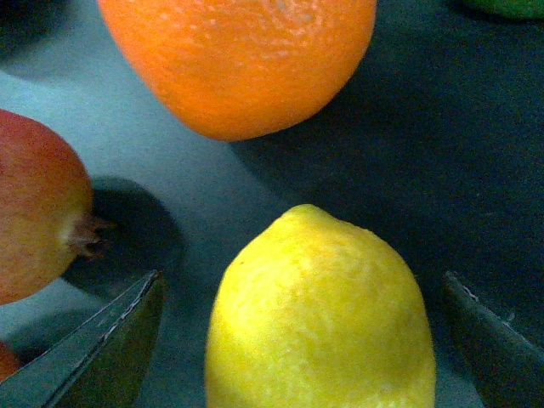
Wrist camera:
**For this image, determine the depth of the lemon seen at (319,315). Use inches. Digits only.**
2.7

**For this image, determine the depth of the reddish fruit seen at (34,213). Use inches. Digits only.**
4.0

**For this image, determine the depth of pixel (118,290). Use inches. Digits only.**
5.4

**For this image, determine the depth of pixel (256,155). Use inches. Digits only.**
5.4

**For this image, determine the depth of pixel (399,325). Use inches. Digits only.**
2.8

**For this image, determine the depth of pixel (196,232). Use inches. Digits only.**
5.4

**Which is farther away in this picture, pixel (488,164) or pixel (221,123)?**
pixel (488,164)

